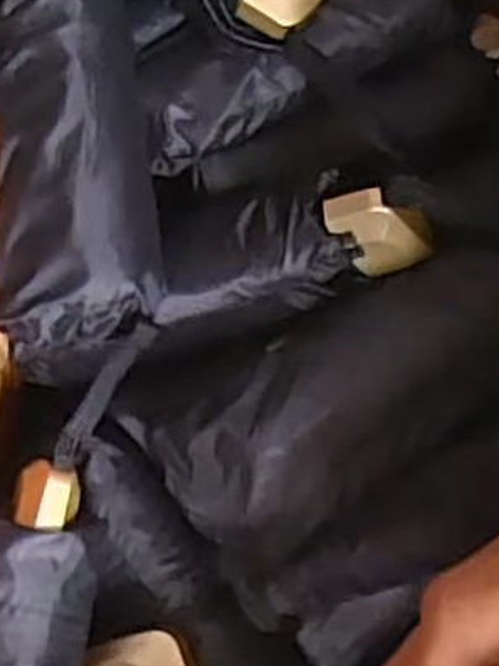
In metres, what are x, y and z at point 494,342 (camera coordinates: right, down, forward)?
(0.084, 0.002, 0.381)

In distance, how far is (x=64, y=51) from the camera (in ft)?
1.254

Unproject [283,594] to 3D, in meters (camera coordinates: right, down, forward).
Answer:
(0.011, 0.096, 0.424)

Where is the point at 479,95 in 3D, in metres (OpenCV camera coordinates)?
(0.105, -0.109, 0.483)

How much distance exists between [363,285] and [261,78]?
0.094 meters

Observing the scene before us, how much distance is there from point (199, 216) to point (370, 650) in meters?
0.191

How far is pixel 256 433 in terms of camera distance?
1.260 feet

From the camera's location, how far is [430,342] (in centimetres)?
37.9

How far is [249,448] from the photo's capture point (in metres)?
0.383

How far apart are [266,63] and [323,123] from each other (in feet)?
0.117

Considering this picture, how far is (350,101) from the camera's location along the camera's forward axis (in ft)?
1.448

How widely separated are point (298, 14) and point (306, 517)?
0.187m

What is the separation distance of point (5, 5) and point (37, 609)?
220 mm

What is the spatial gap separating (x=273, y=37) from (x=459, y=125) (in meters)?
0.109

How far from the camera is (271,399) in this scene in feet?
1.272

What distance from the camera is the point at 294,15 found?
0.405m

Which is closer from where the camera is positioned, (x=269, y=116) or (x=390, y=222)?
(x=390, y=222)

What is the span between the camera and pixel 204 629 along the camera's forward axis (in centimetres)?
43.0

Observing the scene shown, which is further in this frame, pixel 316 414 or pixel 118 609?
pixel 118 609

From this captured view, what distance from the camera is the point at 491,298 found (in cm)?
38.2
